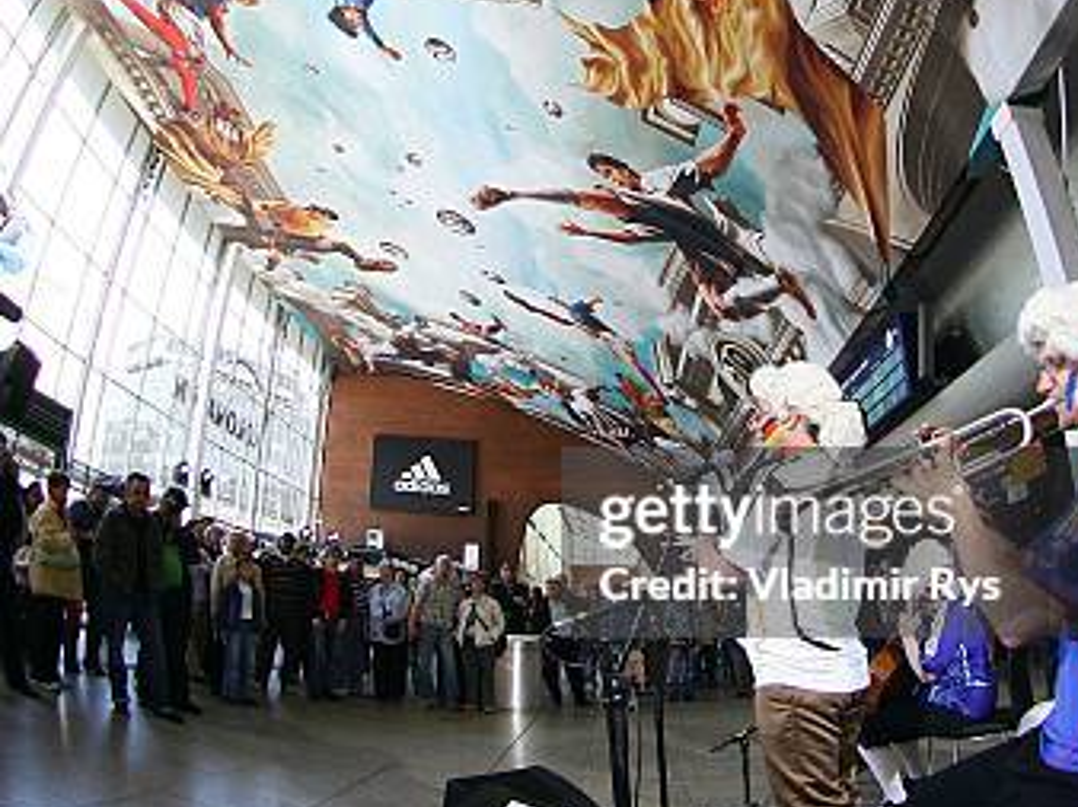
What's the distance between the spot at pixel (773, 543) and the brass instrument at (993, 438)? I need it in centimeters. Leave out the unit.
53.0
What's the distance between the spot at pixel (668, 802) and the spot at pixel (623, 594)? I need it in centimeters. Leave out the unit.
52.7
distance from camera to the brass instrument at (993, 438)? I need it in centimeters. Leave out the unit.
260.5
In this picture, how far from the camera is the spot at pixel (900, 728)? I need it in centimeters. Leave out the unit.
287.1
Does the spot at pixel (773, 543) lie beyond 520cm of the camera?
no
